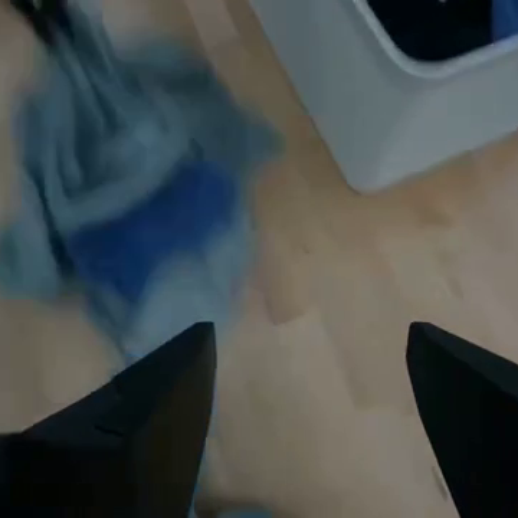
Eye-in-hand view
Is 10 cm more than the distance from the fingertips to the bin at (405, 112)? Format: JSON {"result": false}
